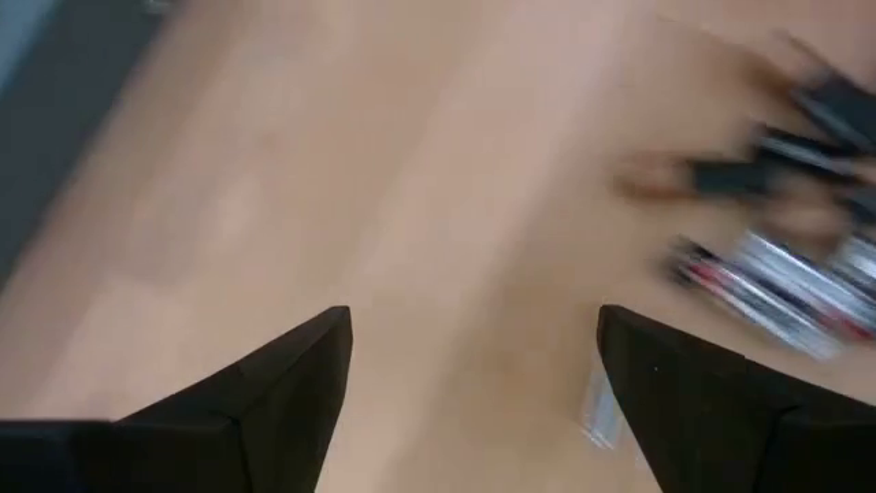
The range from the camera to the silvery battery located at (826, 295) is 5 inches.
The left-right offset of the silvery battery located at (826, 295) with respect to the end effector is 4 inches to the right.
